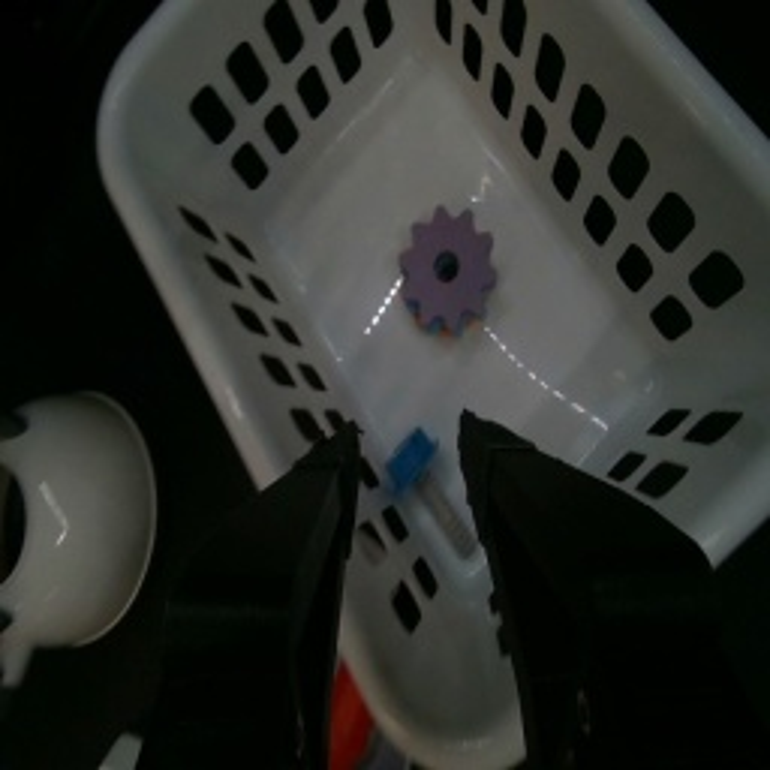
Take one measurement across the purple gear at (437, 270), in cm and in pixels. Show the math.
True size ≈ 5.3 cm
Edge pixels: (404, 270), (494, 270)
Size in the image = 494 - 404 = 90 px
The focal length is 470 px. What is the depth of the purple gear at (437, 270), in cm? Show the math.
Depth = focal length * true size / size in the image = 470 * 5.3 / 90 = 27.7 cm
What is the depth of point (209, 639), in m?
0.07
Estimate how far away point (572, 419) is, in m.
0.27
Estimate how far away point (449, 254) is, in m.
0.28
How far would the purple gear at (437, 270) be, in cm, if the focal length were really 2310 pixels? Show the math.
Depth = focal length * true size / size in the image = 2310 * 5.3 / 90 = 136.0 cm
